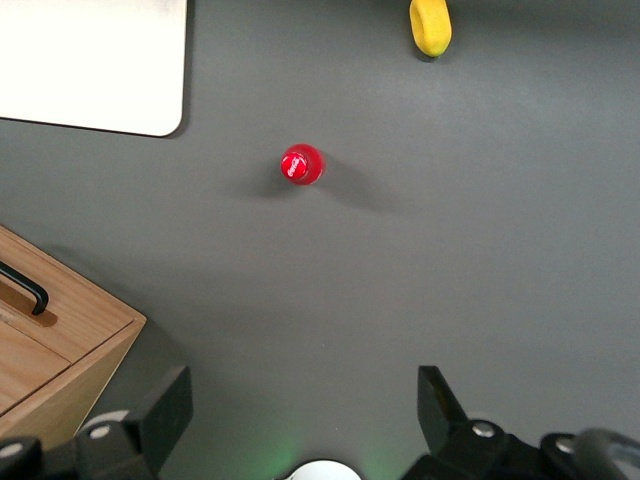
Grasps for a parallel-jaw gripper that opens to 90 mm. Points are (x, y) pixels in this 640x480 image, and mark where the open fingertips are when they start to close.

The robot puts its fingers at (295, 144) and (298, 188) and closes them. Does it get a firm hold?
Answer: Yes

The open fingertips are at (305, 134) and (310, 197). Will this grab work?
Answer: Yes

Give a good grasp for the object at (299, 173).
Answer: [[302, 143], [303, 188]]

